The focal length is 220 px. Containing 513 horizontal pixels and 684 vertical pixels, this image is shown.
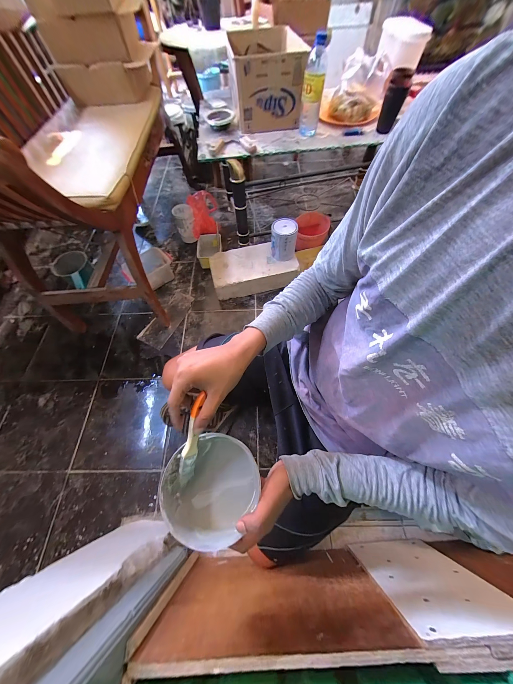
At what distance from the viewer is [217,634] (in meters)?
0.33

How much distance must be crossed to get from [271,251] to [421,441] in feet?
2.73

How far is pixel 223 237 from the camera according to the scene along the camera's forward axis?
48.34 inches

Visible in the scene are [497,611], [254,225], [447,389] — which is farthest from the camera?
[254,225]

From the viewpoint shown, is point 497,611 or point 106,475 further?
point 106,475

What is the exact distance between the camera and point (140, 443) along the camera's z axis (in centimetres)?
72.1

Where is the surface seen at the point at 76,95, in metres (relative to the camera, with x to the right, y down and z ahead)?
(-0.770, -1.052, 0.920)

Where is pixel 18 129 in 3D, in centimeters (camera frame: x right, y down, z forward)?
(-86.8, -77.8, 78.7)

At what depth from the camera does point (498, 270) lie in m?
0.15

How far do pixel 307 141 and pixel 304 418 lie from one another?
0.90 meters

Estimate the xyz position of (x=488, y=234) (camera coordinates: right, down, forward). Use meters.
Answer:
(0.163, -0.076, 0.152)

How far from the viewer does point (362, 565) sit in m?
0.47

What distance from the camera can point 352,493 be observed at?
0.32 m

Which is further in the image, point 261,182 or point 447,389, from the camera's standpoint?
point 261,182

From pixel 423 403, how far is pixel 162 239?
1.36 meters

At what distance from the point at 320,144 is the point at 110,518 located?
4.403ft

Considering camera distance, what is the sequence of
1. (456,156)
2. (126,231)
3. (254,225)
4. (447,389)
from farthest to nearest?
(254,225) → (126,231) → (447,389) → (456,156)

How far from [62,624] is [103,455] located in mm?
508

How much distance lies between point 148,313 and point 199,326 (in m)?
0.24

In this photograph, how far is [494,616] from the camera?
31.2 centimetres

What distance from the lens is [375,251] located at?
224mm

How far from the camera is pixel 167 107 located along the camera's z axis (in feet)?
4.30
